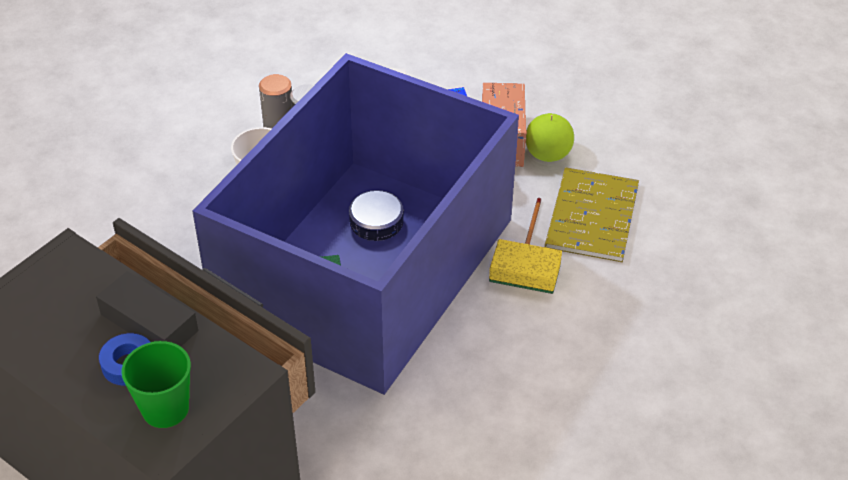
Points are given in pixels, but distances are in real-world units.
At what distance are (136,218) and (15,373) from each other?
0.592 metres

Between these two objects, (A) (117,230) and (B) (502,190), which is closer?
(A) (117,230)

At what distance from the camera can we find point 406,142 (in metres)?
2.059

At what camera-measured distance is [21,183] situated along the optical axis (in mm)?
2127

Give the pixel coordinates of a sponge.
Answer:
(525, 266)

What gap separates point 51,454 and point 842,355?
1107mm

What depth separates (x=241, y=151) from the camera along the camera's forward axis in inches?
82.52

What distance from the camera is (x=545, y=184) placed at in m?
2.130

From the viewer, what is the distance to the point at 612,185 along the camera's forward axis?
211.2cm

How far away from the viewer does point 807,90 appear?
7.546 feet

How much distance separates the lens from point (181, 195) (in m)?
2.109

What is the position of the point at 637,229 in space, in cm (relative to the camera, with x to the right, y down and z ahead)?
(33.9, -1.7, 205.8)

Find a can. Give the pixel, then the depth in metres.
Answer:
[376,216], 2.023 metres

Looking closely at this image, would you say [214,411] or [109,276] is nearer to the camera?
[214,411]

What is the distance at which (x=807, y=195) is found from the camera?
83.22 inches

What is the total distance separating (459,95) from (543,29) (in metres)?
0.536

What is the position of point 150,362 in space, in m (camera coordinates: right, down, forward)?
(-0.307, 0.138, 1.458)

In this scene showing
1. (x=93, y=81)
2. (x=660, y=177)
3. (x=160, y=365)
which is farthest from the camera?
(x=93, y=81)

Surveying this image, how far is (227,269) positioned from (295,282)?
0.401 ft
